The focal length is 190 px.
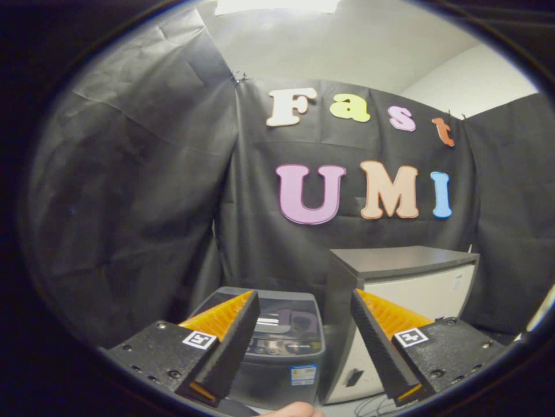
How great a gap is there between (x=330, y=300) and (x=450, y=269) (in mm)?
345

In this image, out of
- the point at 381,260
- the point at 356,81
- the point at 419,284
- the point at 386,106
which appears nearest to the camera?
the point at 419,284

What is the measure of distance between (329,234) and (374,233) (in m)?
0.212

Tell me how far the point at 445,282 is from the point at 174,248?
74.7 centimetres

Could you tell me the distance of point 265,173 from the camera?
860 mm

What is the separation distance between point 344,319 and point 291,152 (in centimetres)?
76.6

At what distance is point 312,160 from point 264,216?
355 millimetres

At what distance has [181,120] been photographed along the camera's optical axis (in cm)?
52.9

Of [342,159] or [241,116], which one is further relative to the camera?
[241,116]

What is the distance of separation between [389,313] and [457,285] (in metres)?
0.414

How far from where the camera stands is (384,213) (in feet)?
2.459

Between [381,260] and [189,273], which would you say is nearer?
[381,260]

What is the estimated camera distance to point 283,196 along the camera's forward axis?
834mm

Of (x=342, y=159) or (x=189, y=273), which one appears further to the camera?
(x=342, y=159)

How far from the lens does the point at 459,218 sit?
694 millimetres

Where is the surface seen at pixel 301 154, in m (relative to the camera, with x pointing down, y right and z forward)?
(-0.283, 0.102, 0.825)

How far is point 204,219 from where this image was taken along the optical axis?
700 millimetres

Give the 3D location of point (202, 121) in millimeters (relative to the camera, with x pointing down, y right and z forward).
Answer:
(-390, -313, 634)

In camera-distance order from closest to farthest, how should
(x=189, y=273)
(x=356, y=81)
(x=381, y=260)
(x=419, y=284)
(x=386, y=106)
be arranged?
(x=419, y=284)
(x=381, y=260)
(x=189, y=273)
(x=386, y=106)
(x=356, y=81)

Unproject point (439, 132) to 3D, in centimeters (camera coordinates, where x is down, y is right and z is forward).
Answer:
(-57.9, 97.9, 77.3)

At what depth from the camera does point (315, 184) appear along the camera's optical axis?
808mm

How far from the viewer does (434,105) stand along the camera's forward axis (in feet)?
3.230

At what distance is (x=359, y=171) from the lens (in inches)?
30.59
